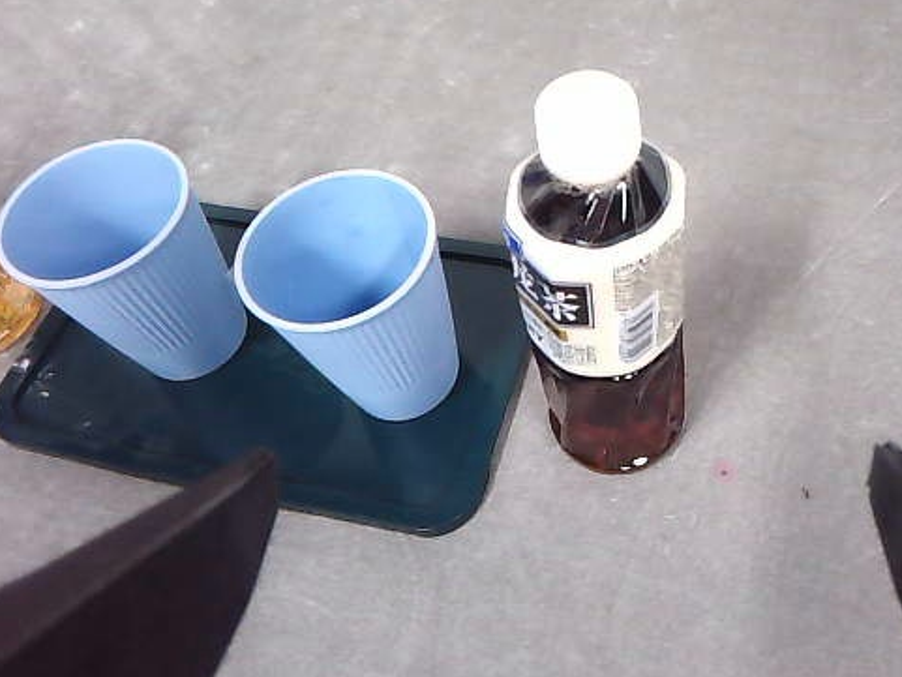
Along the tool axis, the bottle seen at (597, 293) sits beyond the tool tip by 6 in.
